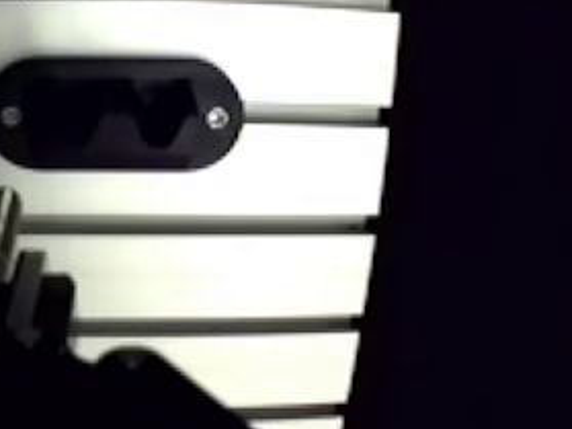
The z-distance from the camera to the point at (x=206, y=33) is 308 mm.
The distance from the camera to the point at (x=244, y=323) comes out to 368 mm.
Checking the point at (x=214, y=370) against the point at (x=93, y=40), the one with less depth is the point at (x=93, y=40).
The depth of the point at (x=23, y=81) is 289 mm.
